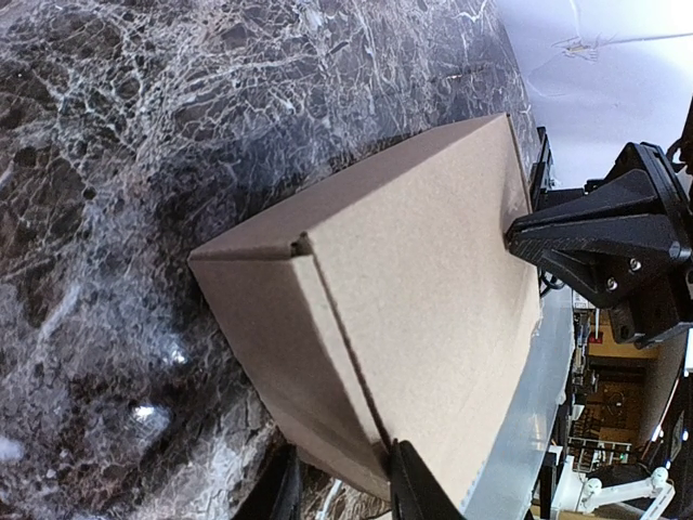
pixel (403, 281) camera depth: 0.096 m
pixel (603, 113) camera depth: 0.466 m
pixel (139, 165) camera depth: 0.093 m
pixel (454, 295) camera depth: 0.118 m
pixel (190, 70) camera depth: 0.103 m
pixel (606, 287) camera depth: 0.157 m
